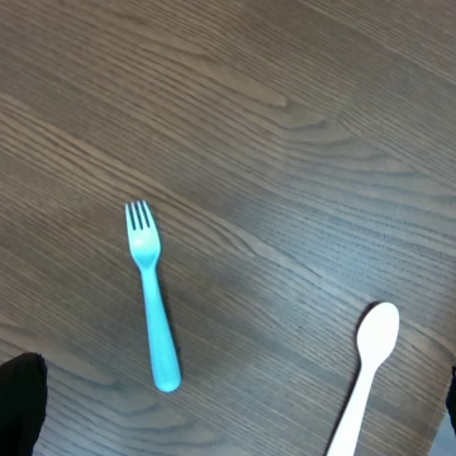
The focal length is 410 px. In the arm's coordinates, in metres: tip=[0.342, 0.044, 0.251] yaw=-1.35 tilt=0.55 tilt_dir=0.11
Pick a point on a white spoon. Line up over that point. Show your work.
White spoon: at (378, 333)
Where the gripper would land: (229, 296)
Offset right in the image: about 0.125 m
Offset up in the image: about -0.030 m
Image right, in the arm's axes = (cos(yaw), sin(yaw)) = (cos(-1.35), sin(-1.35)) = (0.219, -0.976)
Image up, in the arm's axes = (-sin(yaw), cos(yaw)) = (0.976, 0.219)
Move = offset right * image right + offset up * image up = 0.125 * (0.219, -0.976) + (-0.030) * (0.976, 0.219) = (-0.002, -0.129) m
Target = tip + move = (0.342, 0.044) + (-0.002, -0.129) = (0.340, -0.085) m
Distance to move = sqrt((-0.002)^2 + (-0.129)^2) = 0.129 m
Lined up already (within 0.02 m)? 0.129 >= 0.02, so no
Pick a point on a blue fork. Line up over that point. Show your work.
Blue fork: at (141, 227)
Where the gripper would land: (229, 296)
Offset right in the image: about -0.074 m
Offset up in the image: about 0.058 m
Image right, in the arm's axes = (cos(yaw), sin(yaw)) = (cos(-1.35), sin(-1.35)) = (0.219, -0.976)
Image up, in the arm's axes = (-sin(yaw), cos(yaw)) = (0.976, 0.219)
Move = offset right * image right + offset up * image up = -0.074 * (0.219, -0.976) + 0.058 * (0.976, 0.219) = (0.040, 0.085) m
Target = tip + move = (0.342, 0.044) + (0.040, 0.085) = (0.382, 0.129) m
Distance to move = sqrt(0.040^2 + 0.085^2) = 0.094 m
Lined up already (within 0.02 m)? 0.094 >= 0.02, so no
